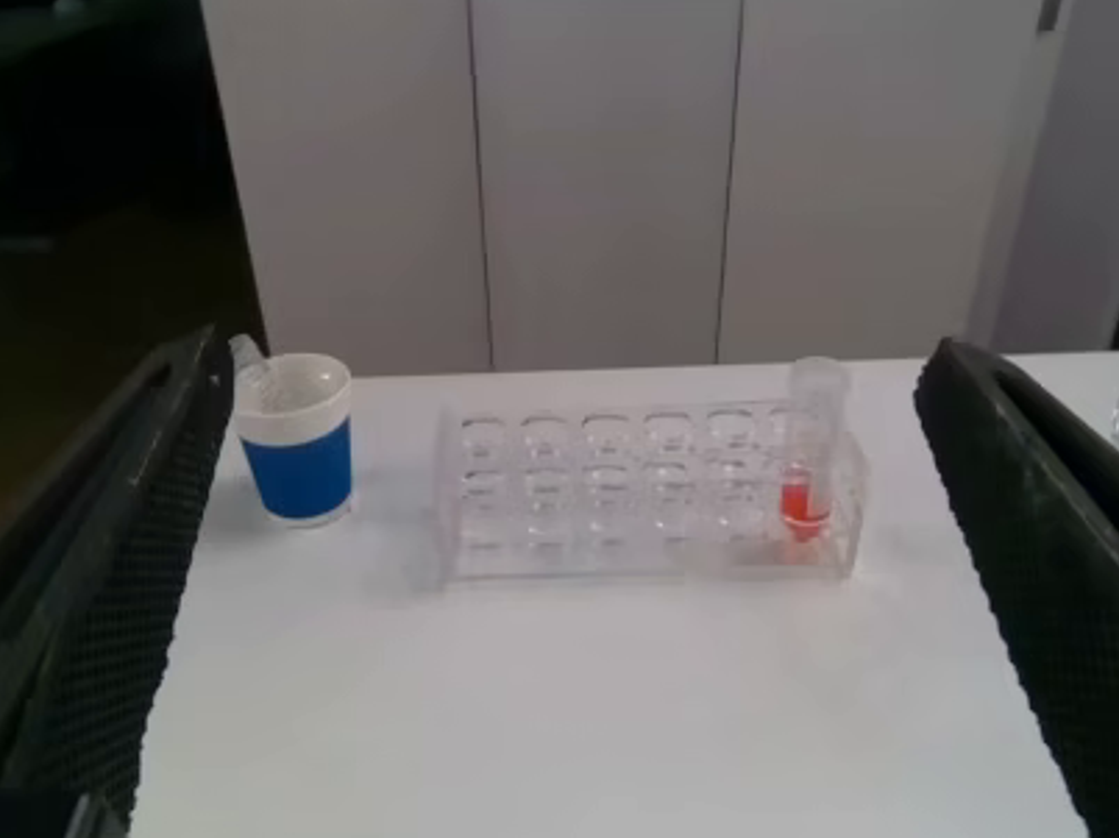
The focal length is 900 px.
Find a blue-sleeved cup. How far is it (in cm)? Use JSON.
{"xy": [293, 438], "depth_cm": 53.7}
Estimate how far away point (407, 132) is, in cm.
134.5
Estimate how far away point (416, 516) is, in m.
0.583
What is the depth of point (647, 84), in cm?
136.1
